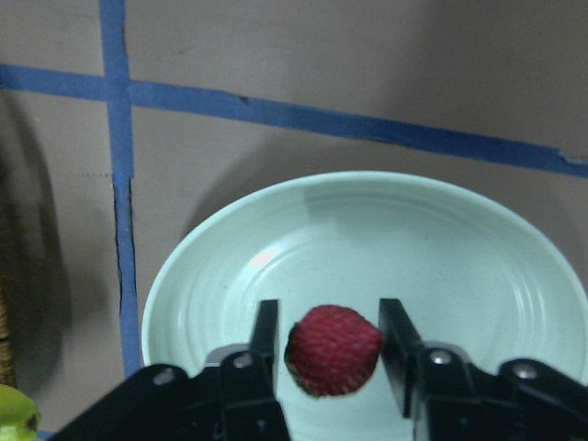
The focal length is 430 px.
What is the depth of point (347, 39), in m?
0.15
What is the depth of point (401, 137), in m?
0.17
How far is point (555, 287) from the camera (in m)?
0.18
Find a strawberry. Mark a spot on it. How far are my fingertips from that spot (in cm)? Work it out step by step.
Where the fingertips would meet: pixel (332, 323), depth ≈ 15.9 cm
Strawberry: pixel (333, 348), depth ≈ 14.5 cm
Forward = object depth - fingertip depth = 14.5 - 15.9 = -1.4 cm
Right of the fingertips ≈ 0.0 cm
Down from the fingertips ≈ 0.5 cm
Straight-line distance = √(forward² + right² + down²) = √((-1.4)² + 0.0² + 0.5²) = 1.5 cm
